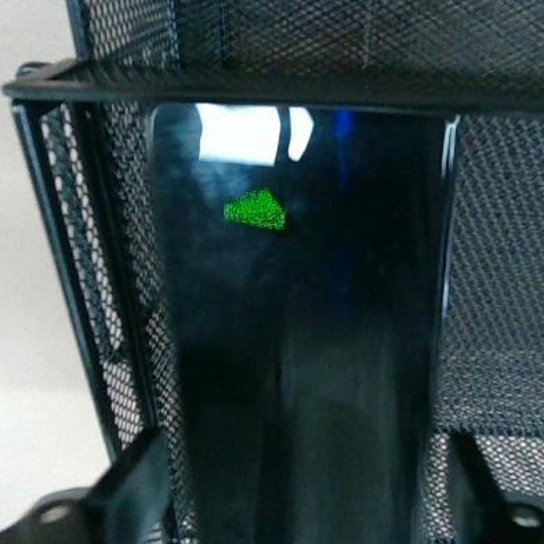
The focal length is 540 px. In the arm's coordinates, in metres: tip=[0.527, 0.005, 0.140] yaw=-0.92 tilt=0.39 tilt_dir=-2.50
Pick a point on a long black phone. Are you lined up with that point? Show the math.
Long black phone: at (294, 348)
Spot straight below the gripper: (312, 447)
Offset right in the picture ≈ -0.003 m
Offset up in the picture ≈ 0.040 m
Picture right, in the arm's axes = (cos(yaw), sin(yaw)) = (cos(-0.92), sin(-0.92)) = (0.606, -0.796)
Picture up, in the arm's axes = (-sin(yaw), cos(yaw)) = (0.796, 0.606)
Move = offset right * picture right + offset up * picture up = -0.003 * (0.606, -0.796) + 0.040 * (0.796, 0.606) = (0.030, 0.027) m
New position = tip + move = (0.527, 0.005) + (0.030, 0.027) = (0.557, 0.032) m
Length of the move = sqrt(0.030^2 + 0.027^2) = 0.040 m
Lined up (within 0.02 m)? 0.040 >= 0.02, so no
